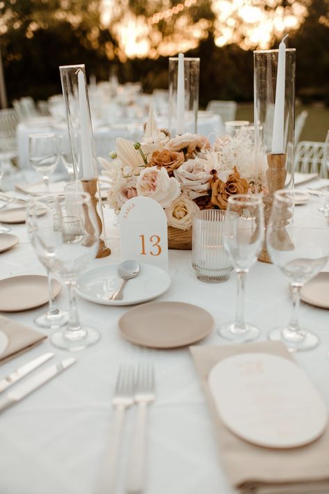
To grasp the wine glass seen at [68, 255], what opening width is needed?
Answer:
Around 0.08 m across.
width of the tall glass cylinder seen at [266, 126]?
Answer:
I'd say 0.06 m.
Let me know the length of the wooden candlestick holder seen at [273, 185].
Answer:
0.18 m, roughly.
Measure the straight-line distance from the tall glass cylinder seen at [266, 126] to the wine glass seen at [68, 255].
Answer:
Estimated: 0.46 m.
